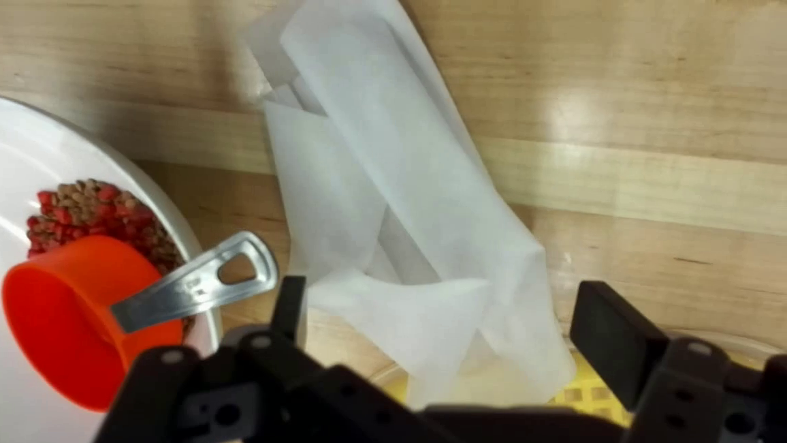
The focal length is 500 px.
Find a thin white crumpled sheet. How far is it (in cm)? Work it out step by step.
Position in the image: (419, 171)
Edge pixels: (291, 233), (491, 182)
Size in pixels = √((491 - 291)² + (233 - 182)²) = 206 px
Actual size ≈ 9.2 cm
Depth = focal length × actual size / size in pixels = 500 × 9.2 / 206 = 22.3 cm
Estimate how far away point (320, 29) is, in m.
0.197
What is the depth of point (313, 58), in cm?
19.9
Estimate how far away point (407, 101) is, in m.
0.198
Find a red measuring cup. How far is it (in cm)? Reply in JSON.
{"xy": [72, 320], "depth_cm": 24.1}
